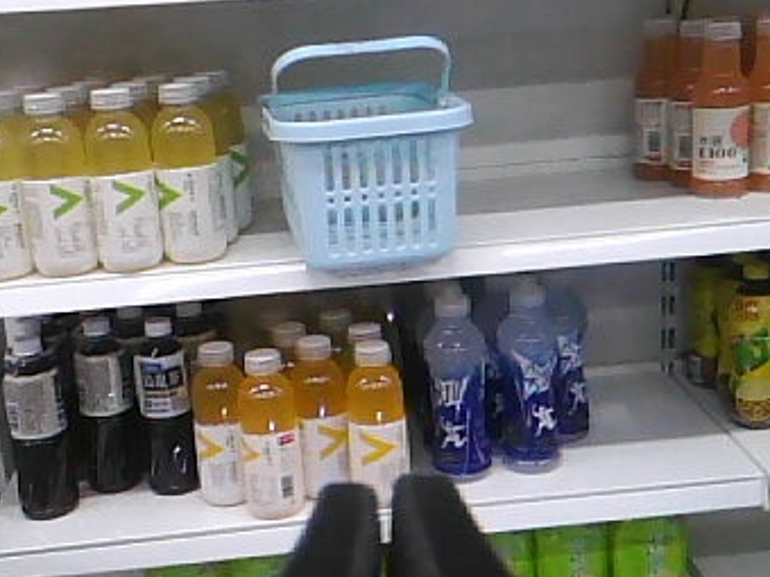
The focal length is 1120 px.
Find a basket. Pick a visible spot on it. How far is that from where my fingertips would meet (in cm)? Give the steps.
Where the fingertips would meet: at (380, 554), depth ≈ 12.0 cm
Basket: at (368, 152), depth ≈ 104.7 cm
Ahead = object depth - fingertip depth = 104.7 - 12.0 = 92.7 cm
Right of the fingertips ≈ -1.0 cm
Down from the fingertips ≈ -14.5 cm
Distance = sqrt(ahead^2 + right^2 + down^2) = sqrt(92.7^2 + (-1.0)^2 + (-14.5)^2) = 93.8 cm
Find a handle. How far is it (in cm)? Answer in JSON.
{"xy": [297, 55], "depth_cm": 103.5}
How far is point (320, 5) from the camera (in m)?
1.41
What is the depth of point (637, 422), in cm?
140.9
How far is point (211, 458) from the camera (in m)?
1.25
